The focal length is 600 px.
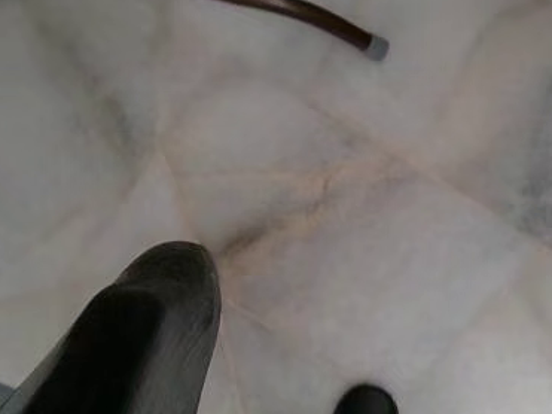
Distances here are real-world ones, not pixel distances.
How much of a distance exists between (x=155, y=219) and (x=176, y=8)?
26.8cm

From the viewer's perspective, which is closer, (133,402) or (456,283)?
(133,402)

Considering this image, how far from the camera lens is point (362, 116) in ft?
2.262

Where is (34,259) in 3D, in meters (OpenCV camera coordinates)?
(-0.282, 0.063, 0.722)

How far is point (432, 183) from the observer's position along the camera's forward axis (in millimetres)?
660

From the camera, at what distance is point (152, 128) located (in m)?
0.731

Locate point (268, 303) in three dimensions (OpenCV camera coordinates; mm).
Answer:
(-8, 106, 662)

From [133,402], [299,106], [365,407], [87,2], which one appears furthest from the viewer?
[87,2]

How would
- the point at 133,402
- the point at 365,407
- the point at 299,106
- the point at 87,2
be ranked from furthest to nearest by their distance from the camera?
the point at 87,2 → the point at 299,106 → the point at 365,407 → the point at 133,402

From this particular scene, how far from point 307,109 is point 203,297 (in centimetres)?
62.5

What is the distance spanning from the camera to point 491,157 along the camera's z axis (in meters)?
0.655

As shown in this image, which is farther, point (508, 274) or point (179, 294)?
point (508, 274)

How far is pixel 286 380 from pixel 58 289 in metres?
0.285

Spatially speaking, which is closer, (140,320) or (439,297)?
(140,320)

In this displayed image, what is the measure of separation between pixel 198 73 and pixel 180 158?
107mm

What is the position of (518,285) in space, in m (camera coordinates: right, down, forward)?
(0.257, 0.083, 0.623)

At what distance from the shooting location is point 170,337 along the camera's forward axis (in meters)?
0.073

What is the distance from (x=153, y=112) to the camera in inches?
28.94

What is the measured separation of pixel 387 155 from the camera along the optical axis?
67.5 centimetres

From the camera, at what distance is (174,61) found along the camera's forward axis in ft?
2.445

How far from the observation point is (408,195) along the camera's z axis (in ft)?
2.170

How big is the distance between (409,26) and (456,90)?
0.096m

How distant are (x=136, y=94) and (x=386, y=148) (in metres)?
0.309
